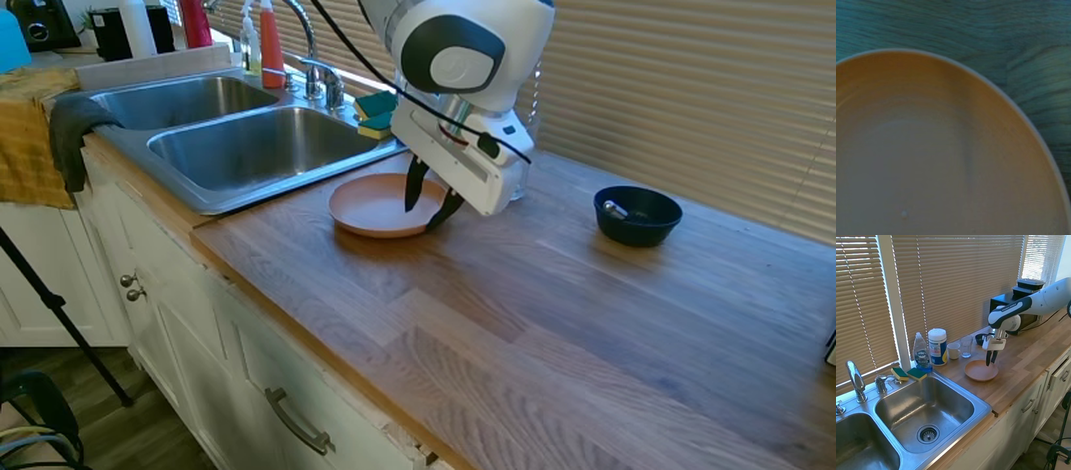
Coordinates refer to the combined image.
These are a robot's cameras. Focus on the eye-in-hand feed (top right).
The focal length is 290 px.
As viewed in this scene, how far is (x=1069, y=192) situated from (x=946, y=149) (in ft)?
0.225

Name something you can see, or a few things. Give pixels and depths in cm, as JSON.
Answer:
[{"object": "plate", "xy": [922, 156], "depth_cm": 17.4}]

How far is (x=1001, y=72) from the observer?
0.165 m

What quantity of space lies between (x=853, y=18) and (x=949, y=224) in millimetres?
146

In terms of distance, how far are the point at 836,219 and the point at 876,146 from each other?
55 millimetres

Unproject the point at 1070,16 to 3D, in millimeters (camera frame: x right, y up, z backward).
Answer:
(59, 51, -151)

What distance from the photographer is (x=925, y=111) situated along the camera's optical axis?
17.2 centimetres

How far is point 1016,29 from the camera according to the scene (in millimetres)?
161

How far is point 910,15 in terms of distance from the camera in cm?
18.3

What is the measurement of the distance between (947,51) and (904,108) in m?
0.043

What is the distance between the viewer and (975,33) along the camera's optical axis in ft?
0.554

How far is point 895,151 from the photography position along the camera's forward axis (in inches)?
7.04

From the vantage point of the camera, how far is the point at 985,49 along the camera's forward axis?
0.167m

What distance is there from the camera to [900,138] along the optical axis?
0.582ft

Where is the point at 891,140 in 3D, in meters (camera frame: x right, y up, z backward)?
(-0.038, -0.014, -0.180)
